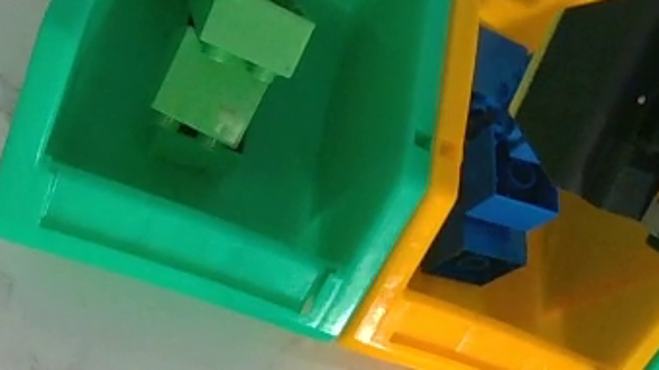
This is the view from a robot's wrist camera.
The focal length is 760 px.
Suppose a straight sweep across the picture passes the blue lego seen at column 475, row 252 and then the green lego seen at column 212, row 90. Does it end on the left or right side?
left
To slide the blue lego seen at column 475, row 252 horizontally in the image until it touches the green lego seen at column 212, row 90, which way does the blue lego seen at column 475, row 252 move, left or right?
left
